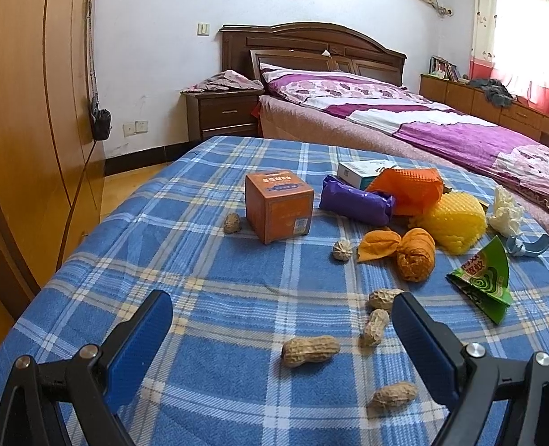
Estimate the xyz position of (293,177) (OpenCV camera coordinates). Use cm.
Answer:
(1.7, -4.0, 24.0)

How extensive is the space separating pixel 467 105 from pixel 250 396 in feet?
11.449

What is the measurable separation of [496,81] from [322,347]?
11.873ft

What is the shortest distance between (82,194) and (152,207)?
801 mm

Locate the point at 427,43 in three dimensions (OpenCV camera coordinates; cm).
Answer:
(197.4, -232.5, 258.5)

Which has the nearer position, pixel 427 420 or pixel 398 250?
pixel 427 420

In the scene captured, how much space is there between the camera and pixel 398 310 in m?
0.099

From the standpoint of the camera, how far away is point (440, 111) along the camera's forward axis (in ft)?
5.244

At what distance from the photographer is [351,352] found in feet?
0.477

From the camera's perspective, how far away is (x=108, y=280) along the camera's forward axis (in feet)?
0.594

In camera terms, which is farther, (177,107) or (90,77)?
(177,107)

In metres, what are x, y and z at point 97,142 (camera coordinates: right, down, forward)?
(-1.040, -0.461, 1.321)

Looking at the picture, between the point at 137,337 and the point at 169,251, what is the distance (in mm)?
146

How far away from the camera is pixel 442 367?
0.062m

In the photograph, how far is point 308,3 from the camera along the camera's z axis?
5.736ft

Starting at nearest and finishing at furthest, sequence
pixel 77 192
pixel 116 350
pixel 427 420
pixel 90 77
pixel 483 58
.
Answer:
1. pixel 116 350
2. pixel 427 420
3. pixel 77 192
4. pixel 90 77
5. pixel 483 58

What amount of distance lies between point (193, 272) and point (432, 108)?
7.276 ft

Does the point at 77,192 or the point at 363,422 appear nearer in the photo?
the point at 363,422

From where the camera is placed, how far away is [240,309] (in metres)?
0.172

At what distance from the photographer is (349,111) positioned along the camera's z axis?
122.2 cm

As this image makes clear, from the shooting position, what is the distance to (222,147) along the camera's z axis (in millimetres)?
436

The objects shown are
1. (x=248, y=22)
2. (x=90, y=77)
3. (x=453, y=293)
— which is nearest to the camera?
(x=453, y=293)

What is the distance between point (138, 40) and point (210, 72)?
585 millimetres
